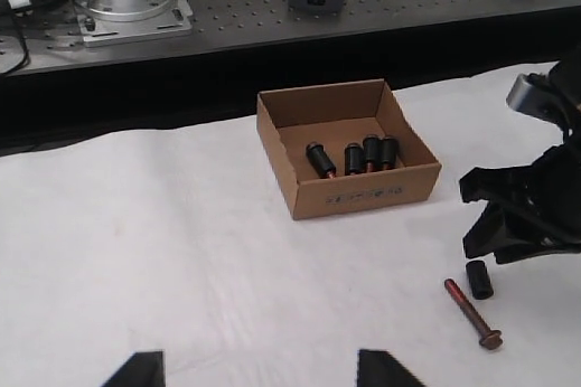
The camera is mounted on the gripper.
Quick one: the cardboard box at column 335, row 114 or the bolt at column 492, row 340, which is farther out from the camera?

the cardboard box

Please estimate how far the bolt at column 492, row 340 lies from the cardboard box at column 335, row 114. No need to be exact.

around 32 cm

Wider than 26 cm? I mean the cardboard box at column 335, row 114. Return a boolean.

false

